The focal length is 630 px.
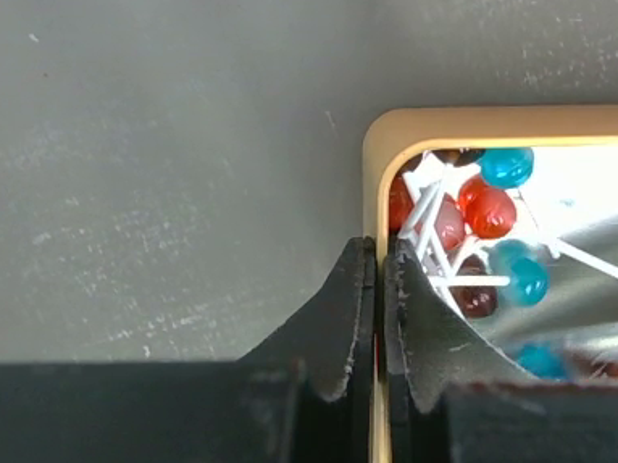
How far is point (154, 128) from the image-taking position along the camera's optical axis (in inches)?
6.66

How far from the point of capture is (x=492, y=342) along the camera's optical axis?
0.177m

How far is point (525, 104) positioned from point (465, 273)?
50mm

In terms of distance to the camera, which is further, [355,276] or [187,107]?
[187,107]

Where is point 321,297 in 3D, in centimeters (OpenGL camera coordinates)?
(0.2, -1.1, -10.8)

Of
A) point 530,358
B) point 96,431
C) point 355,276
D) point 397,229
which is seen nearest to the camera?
point 96,431

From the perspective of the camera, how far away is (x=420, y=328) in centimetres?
9.2

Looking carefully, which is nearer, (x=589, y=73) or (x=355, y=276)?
(x=355, y=276)

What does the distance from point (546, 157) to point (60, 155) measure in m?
0.129

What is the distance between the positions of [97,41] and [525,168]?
11.3cm

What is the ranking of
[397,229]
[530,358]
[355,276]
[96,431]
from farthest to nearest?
[530,358]
[397,229]
[355,276]
[96,431]

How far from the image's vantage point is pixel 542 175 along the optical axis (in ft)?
0.540

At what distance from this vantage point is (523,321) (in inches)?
6.92

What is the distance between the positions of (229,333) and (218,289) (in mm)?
14

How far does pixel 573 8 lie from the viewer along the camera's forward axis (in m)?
0.161

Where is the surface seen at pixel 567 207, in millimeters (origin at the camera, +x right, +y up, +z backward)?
(71, 6, -167)

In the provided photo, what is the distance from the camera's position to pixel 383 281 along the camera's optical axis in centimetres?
11.8

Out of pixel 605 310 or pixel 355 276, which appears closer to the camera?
pixel 355 276

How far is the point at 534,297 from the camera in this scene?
0.171 metres

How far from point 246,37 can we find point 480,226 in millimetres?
78

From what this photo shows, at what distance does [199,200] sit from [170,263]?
0.066 feet

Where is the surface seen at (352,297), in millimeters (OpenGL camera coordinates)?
(7, -11, -106)

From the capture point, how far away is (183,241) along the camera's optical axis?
0.179 metres
